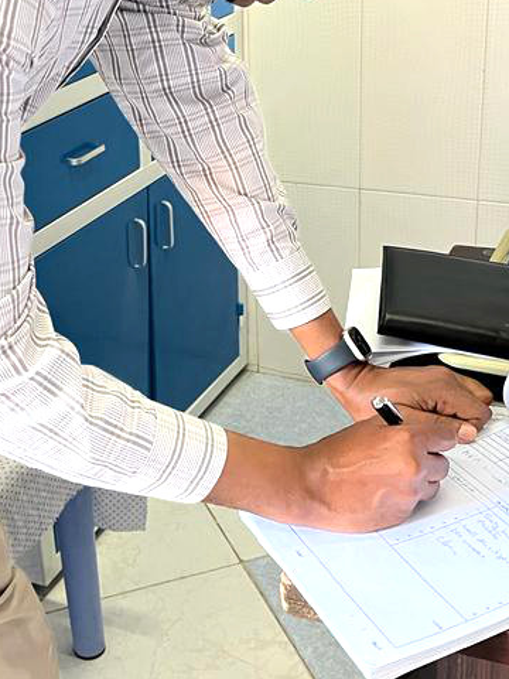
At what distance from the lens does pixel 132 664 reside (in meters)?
1.89

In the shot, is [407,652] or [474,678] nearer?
[407,652]

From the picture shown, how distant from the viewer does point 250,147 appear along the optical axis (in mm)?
1273

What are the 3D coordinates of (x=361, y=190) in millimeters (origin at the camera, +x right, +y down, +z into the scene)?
(252, -355, 2617)

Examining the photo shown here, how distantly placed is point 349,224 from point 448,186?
0.26m

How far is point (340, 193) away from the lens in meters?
2.64

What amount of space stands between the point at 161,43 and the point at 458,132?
138cm

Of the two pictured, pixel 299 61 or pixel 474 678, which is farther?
pixel 299 61

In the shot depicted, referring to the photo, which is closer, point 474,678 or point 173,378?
point 474,678

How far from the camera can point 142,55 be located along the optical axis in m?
1.23

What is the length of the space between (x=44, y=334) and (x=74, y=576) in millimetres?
1041

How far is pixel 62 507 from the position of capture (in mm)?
1748

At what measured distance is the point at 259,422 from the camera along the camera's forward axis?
2669mm

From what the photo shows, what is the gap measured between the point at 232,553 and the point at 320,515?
1.31m

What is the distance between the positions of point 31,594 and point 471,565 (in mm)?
765

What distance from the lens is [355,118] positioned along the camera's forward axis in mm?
2544

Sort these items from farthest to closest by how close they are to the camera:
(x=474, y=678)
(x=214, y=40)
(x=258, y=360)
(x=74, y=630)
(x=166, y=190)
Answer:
(x=258, y=360) > (x=166, y=190) > (x=74, y=630) > (x=214, y=40) > (x=474, y=678)

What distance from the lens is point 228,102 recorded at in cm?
126

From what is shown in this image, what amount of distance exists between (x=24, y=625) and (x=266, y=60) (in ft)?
5.22

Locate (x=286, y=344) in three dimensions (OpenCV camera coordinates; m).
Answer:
(0.08, 0.01, 2.86)

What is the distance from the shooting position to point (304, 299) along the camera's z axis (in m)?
1.24

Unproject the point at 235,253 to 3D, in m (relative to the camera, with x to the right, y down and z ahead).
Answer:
(-0.02, -0.10, 1.28)

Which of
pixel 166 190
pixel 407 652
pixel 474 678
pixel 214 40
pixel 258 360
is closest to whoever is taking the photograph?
pixel 407 652
